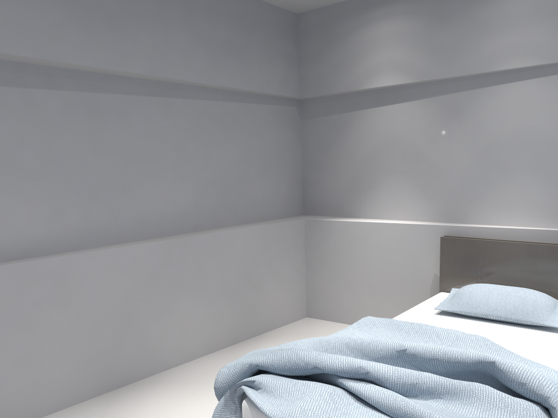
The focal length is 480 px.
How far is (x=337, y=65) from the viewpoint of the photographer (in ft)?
13.7

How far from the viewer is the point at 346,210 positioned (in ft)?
14.3

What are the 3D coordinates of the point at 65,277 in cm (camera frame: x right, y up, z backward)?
(-124, -40, -280)

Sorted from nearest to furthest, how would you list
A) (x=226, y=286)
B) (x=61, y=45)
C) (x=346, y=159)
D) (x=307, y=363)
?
(x=307, y=363)
(x=61, y=45)
(x=226, y=286)
(x=346, y=159)

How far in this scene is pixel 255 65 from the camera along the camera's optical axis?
396cm

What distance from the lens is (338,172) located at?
14.3 ft

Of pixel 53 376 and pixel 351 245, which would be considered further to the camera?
pixel 351 245

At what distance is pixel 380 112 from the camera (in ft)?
13.3

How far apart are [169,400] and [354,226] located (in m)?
2.00

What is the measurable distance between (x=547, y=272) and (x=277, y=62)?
264cm

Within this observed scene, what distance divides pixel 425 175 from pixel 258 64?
64.3 inches

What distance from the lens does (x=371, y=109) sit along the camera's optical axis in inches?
162

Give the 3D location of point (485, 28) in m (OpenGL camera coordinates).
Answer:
(1.45, 1.27, -3.40)

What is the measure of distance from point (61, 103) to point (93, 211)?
0.68 metres

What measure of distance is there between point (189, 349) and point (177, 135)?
5.06 ft

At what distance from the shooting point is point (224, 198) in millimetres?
3887

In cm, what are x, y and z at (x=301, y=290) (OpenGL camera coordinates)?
(20, -73, -433)

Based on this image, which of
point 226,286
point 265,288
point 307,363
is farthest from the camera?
point 265,288

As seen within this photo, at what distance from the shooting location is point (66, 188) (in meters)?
2.90

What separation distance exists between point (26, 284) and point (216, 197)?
1.55 meters

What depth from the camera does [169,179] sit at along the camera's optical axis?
3469 millimetres

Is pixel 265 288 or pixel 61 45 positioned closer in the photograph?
pixel 61 45

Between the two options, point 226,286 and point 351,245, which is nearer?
point 226,286
